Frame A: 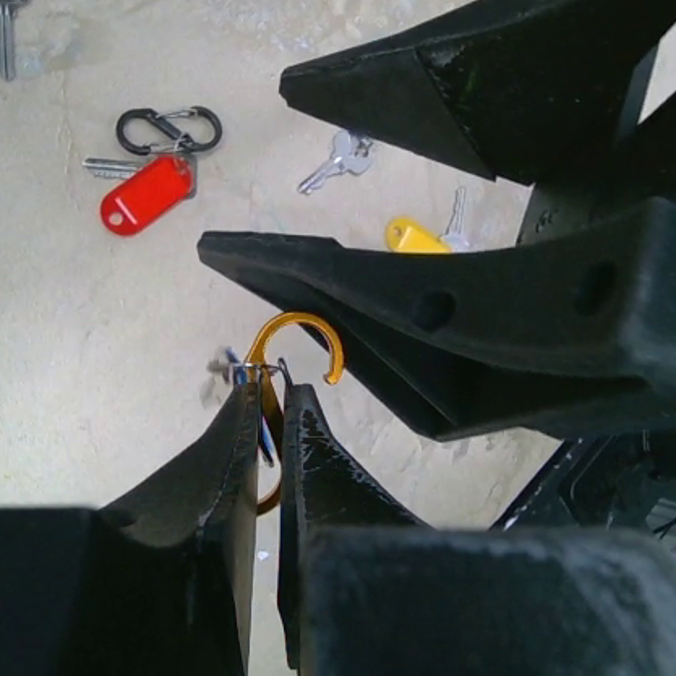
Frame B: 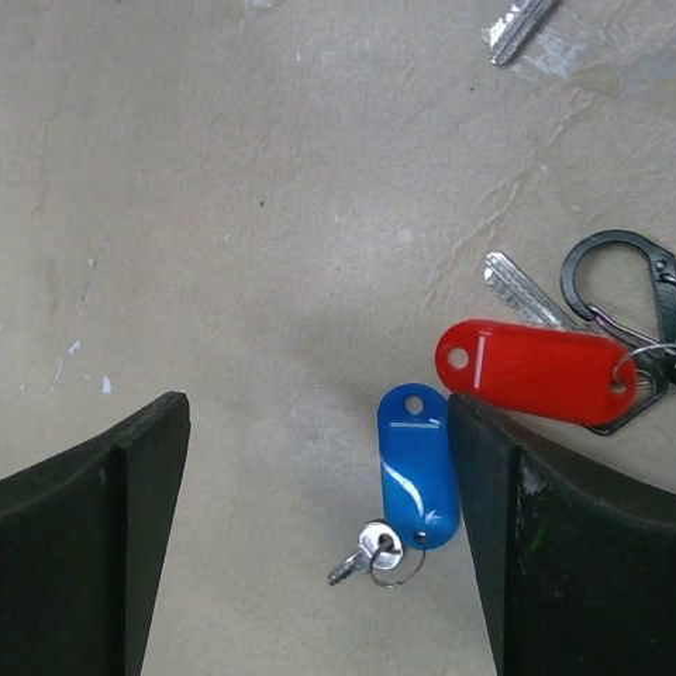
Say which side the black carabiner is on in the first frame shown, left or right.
Left
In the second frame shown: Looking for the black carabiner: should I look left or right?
Right
